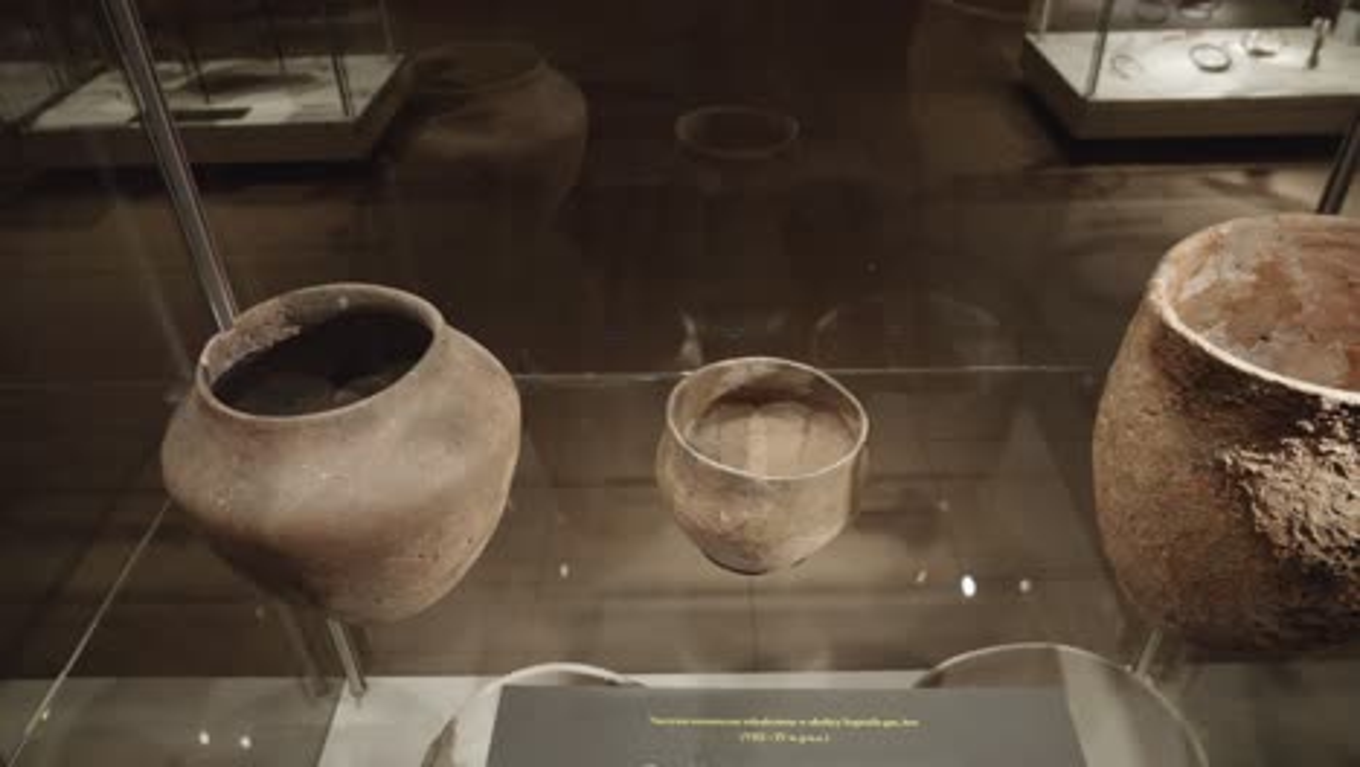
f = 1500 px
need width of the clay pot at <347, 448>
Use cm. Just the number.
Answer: 19
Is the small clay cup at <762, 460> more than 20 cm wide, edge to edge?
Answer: No
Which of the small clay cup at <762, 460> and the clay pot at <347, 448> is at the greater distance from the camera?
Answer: small clay cup
